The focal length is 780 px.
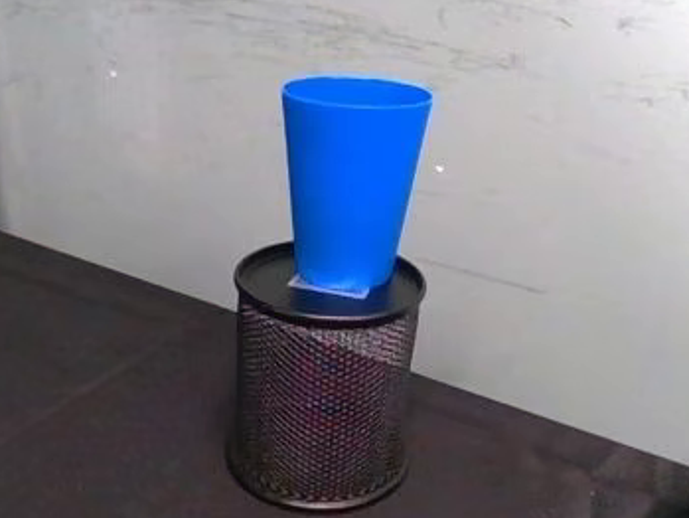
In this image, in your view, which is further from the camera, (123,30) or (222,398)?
(123,30)

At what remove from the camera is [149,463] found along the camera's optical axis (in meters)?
0.364

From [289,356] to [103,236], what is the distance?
719 millimetres

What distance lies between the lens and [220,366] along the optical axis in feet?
1.472

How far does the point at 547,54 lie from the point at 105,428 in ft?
1.439

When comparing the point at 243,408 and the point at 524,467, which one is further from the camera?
the point at 524,467

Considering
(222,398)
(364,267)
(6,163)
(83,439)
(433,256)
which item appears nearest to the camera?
(364,267)

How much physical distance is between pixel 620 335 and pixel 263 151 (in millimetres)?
383

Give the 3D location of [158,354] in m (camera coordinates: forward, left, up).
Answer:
(0.458, 0.111, -0.057)

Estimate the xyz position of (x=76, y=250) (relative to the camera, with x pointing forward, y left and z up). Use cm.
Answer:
(101.2, 35.5, 1.1)

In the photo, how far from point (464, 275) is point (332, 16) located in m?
0.262

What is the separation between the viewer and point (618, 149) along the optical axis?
2.018 feet

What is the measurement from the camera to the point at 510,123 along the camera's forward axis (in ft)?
2.142

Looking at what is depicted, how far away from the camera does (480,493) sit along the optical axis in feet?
1.189

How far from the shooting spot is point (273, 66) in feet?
2.486

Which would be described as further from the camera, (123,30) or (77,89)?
(77,89)

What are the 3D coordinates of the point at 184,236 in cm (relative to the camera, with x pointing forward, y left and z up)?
(89.7, 18.6, 2.6)

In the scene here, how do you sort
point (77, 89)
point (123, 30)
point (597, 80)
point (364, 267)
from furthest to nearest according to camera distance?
point (77, 89)
point (123, 30)
point (597, 80)
point (364, 267)

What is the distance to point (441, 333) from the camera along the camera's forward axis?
2.470 ft

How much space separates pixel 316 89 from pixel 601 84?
0.338 m

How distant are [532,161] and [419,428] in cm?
31.9

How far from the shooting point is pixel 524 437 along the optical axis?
0.405 m

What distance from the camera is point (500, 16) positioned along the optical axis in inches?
24.86
